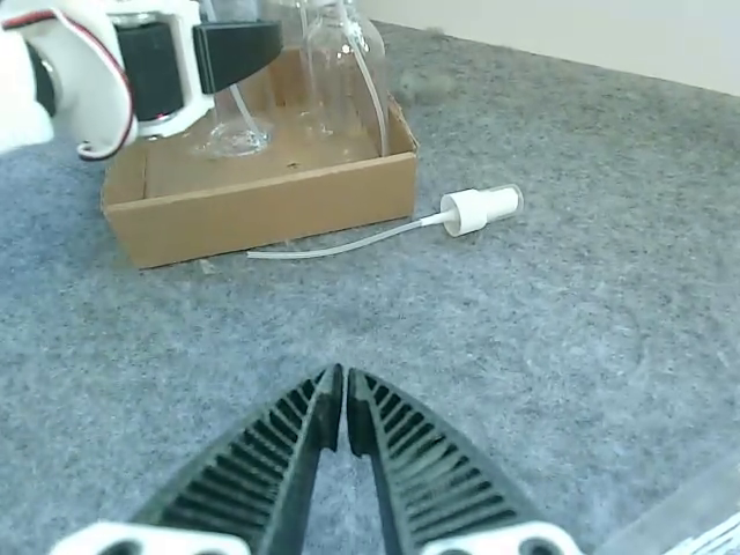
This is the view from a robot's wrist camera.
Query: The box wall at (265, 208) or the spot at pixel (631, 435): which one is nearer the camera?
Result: The spot at pixel (631, 435) is the nearer one.
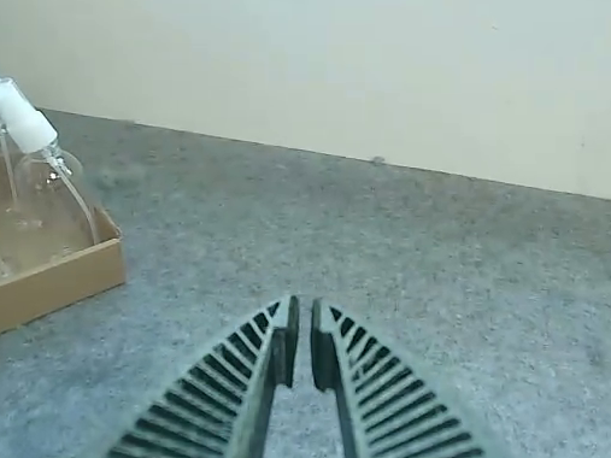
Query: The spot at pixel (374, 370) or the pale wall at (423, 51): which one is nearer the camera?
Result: The spot at pixel (374, 370) is the nearer one.
